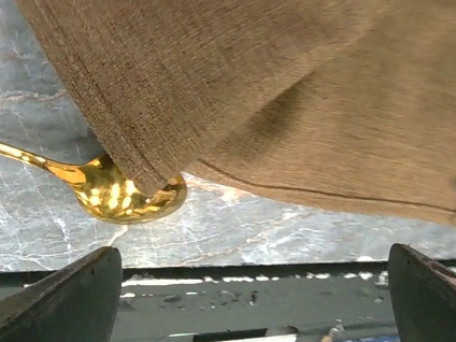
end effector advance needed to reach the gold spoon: 4.4cm
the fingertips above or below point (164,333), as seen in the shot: Above
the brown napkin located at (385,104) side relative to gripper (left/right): Right
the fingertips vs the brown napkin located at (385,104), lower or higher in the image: Lower
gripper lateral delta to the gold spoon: Left: 6.0cm
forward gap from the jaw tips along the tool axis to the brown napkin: 11.0cm
